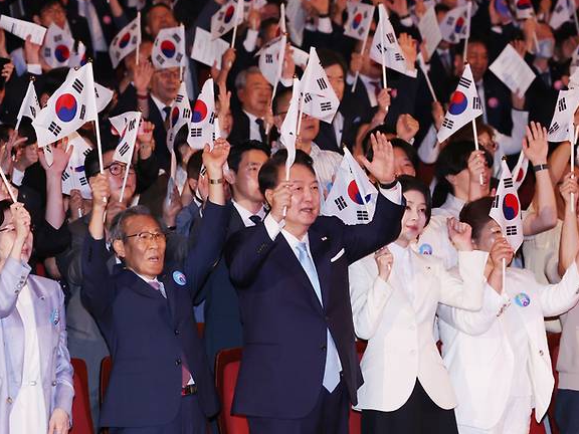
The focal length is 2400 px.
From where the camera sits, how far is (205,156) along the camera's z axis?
31.5ft

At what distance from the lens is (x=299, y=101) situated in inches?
444

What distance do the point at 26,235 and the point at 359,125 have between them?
5370mm

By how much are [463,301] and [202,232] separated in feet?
3.76

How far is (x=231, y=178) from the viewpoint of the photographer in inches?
428

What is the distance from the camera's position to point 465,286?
387 inches

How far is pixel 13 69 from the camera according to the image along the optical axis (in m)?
14.9

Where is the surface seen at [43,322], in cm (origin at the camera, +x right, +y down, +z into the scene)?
(-93, 40, 911)

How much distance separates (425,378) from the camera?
31.6ft

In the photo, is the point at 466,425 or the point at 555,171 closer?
the point at 466,425

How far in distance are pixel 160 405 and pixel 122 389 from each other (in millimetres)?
170

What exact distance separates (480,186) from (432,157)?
3.48 metres

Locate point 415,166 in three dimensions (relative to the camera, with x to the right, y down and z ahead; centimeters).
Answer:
(71, -29, 1346)

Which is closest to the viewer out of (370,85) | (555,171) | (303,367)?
(303,367)

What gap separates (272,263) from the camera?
9367 mm

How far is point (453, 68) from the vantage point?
17.6 metres

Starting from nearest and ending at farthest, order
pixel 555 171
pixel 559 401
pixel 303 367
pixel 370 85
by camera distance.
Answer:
pixel 303 367
pixel 559 401
pixel 555 171
pixel 370 85

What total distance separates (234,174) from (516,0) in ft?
25.9

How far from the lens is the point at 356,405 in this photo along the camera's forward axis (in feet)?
31.5

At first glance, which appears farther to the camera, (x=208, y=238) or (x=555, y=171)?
(x=555, y=171)

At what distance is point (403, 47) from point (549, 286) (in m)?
4.36

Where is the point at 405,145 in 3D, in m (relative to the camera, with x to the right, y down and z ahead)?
(0.58, -0.36, 11.96)

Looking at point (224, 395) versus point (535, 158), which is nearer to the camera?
point (224, 395)
